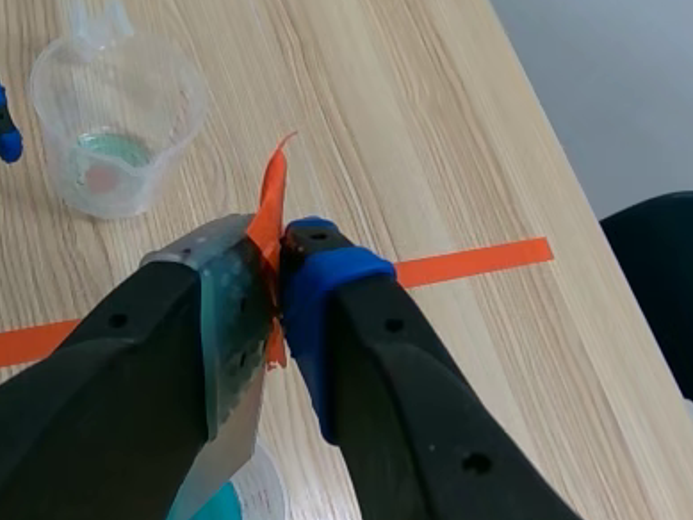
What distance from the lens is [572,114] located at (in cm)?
115.8

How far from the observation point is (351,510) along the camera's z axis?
1.387 feet

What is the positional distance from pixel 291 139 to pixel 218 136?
5.5cm

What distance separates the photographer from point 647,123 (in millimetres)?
1116

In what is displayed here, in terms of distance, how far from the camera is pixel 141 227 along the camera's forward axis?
44.6 cm

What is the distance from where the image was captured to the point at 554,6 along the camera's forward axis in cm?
100.1

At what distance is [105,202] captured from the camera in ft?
1.336

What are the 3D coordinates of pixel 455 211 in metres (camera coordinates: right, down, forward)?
(0.085, -0.038, 0.544)

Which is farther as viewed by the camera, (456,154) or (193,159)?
(456,154)

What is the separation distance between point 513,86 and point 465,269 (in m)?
0.204

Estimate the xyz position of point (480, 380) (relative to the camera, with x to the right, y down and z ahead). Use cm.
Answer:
(9.3, 8.3, 49.0)

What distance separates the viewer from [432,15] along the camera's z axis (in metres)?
0.628

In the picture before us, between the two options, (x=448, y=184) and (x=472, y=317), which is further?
(x=448, y=184)

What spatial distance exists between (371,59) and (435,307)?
0.220 meters

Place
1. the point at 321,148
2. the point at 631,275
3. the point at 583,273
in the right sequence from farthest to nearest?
1. the point at 631,275
2. the point at 583,273
3. the point at 321,148

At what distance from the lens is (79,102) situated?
0.462 meters

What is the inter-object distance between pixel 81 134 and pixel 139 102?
4.7cm

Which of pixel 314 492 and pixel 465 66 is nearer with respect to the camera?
pixel 314 492

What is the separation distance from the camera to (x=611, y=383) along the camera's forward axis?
530 mm

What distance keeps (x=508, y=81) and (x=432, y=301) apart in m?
0.246

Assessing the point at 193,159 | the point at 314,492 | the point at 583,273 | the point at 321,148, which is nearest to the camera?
the point at 314,492

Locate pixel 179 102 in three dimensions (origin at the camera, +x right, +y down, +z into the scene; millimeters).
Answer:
(-103, -97, 425)

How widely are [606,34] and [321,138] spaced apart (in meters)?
0.670
